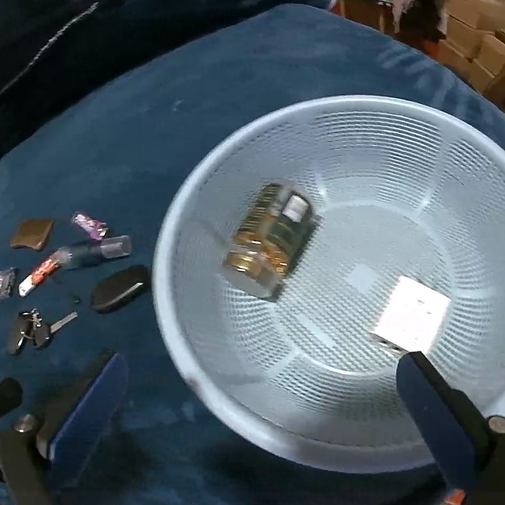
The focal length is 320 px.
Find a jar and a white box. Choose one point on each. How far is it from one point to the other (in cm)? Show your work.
Jar: pixel (270, 240), depth ≈ 22.9 cm
White box: pixel (411, 316), depth ≈ 18.9 cm
Gap in the image plane ≈ 10.4 cm
Depth gap = 22.9 − 18.9 = 4.0 cm
Straight-line distance = √(gap in the image plane² + depth gap²) = √(10.4² + 4.0²) = 11.1 cm
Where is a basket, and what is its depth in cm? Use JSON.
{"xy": [178, 227], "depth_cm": 21.2}
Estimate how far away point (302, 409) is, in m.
0.190
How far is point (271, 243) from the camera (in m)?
0.229
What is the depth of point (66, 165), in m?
0.452
